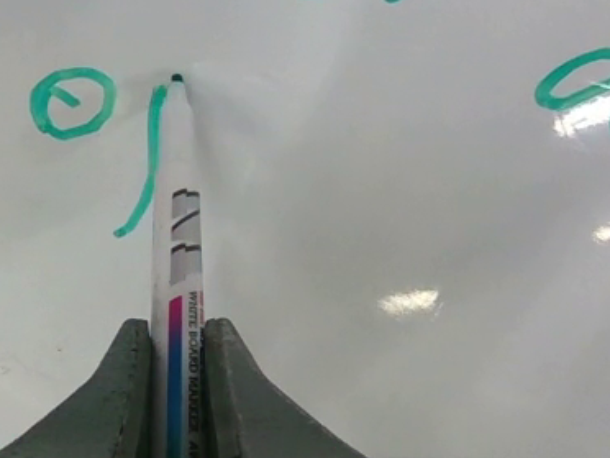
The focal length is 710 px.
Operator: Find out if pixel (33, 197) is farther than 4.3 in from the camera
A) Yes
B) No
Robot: A
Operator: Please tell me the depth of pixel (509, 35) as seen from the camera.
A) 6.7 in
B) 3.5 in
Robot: A
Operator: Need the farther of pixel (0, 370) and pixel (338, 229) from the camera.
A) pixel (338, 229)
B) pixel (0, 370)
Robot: B
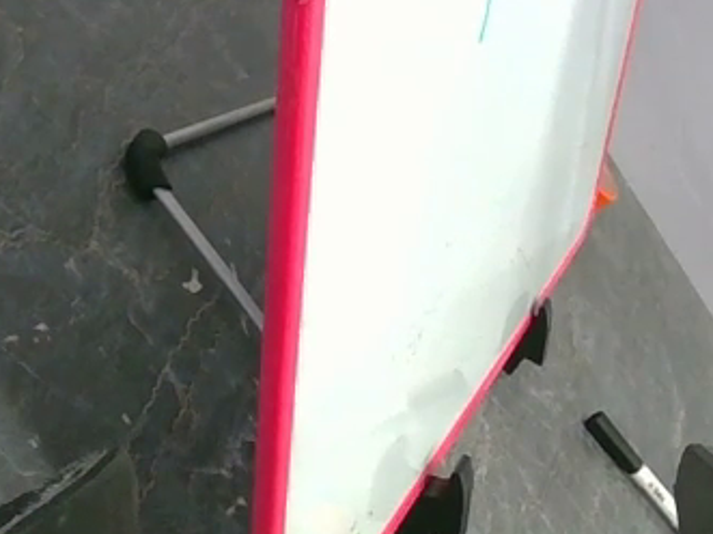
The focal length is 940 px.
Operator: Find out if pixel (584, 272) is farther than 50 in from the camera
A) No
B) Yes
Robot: A
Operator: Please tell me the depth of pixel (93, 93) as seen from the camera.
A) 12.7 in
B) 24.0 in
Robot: A
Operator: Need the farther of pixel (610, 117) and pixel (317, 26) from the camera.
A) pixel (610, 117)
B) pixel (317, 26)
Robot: A
